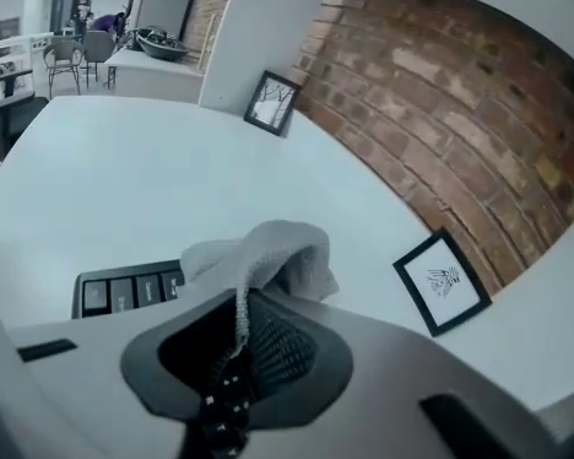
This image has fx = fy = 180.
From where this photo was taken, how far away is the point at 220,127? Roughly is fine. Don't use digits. Thirty-six centimetres
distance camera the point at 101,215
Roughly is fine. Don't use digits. Thirteen centimetres
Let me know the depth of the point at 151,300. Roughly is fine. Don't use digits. Eleven centimetres
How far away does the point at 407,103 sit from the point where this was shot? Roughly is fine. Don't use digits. Thirty-four centimetres
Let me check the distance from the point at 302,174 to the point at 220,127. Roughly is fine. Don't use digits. Twenty-two centimetres
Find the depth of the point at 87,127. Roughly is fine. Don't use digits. Seventeen centimetres
